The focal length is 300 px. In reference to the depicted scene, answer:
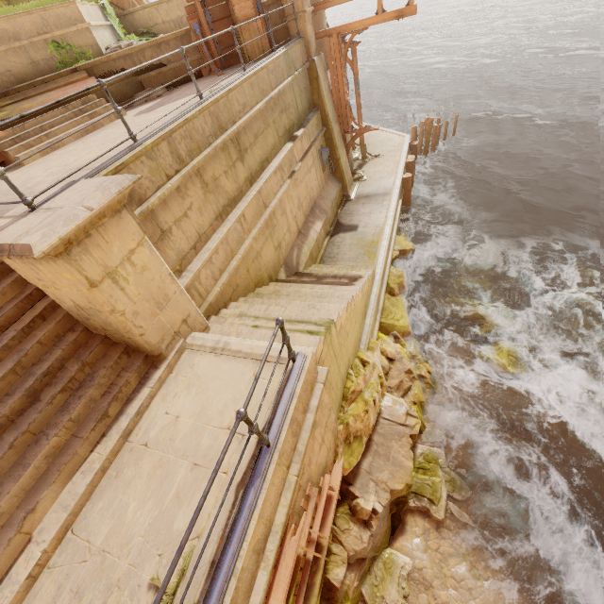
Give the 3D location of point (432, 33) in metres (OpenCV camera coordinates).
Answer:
(20.32, -41.73, 46.94)

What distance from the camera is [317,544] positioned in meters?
5.32

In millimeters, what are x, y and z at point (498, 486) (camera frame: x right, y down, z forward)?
(4566, 4281, 7008)

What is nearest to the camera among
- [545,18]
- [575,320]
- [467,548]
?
[467,548]

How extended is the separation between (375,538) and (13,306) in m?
7.59

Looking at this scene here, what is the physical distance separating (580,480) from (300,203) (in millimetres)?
10495

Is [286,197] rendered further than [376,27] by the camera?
No

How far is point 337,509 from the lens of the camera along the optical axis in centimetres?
617

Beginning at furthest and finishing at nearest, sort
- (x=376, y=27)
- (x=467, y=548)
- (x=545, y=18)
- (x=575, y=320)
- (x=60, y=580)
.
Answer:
1. (x=376, y=27)
2. (x=545, y=18)
3. (x=575, y=320)
4. (x=467, y=548)
5. (x=60, y=580)

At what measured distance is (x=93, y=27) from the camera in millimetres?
10047

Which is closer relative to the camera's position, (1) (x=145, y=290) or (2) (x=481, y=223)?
(1) (x=145, y=290)

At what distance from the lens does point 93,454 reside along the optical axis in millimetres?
3982

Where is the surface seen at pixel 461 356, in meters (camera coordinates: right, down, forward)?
(4.93, 1.68, 9.37)

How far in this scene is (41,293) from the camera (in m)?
4.88

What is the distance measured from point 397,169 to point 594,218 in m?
8.46

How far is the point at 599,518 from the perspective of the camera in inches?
252

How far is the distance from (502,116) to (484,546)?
85.2 feet

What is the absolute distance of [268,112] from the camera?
8.52m

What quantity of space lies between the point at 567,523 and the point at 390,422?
4.06 metres

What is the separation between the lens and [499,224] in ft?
45.8

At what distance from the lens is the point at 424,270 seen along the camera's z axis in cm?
1308

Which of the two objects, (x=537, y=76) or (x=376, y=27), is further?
(x=376, y=27)

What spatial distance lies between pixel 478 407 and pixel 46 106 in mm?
10468
